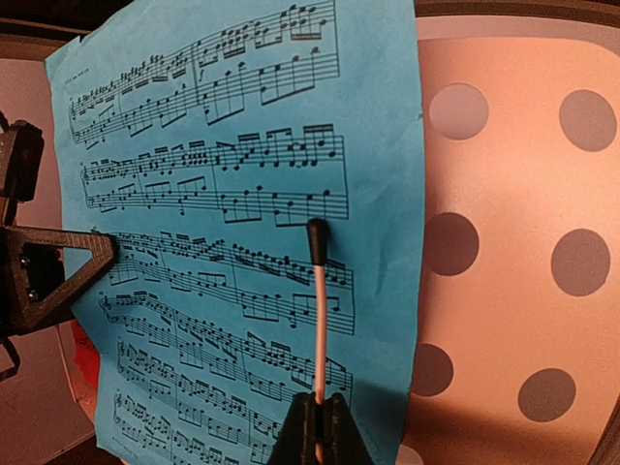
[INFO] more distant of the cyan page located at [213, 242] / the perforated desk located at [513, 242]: The cyan page.
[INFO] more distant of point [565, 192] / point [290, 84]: Point [290, 84].
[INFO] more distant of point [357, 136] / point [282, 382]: Point [282, 382].
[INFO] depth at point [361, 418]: 4 in.
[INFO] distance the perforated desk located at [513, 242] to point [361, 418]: 3 in.
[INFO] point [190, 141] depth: 5 in.
